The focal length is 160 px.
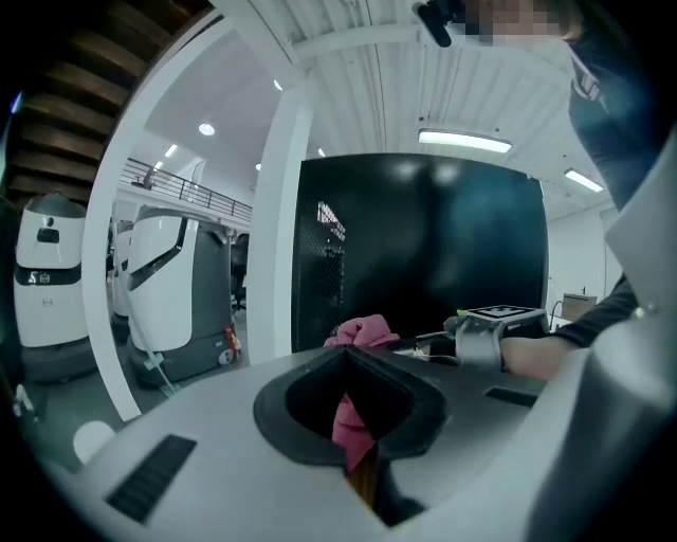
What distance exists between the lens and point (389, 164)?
0.190 metres

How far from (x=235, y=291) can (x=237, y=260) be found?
15.81 inches

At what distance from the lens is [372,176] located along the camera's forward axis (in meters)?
0.197

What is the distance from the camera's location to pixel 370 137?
193.0cm

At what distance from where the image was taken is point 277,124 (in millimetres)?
982

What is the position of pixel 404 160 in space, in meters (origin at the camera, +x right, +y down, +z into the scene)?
(0.084, -0.144, 0.184)

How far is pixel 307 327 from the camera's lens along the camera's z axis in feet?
0.720

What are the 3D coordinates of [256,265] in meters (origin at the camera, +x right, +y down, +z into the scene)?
(-0.565, -0.014, 0.983)

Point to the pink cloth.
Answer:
(360, 332)

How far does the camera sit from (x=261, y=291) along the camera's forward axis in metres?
0.970

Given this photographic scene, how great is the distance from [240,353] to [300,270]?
1.344 metres

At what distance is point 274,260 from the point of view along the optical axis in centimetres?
94.0

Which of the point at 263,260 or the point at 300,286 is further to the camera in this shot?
the point at 263,260

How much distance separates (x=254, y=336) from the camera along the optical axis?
99.5 cm

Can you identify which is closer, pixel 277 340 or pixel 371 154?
pixel 371 154

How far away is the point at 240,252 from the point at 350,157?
6.837 feet

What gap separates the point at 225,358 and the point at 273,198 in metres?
1.203

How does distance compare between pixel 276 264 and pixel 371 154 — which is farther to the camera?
pixel 276 264
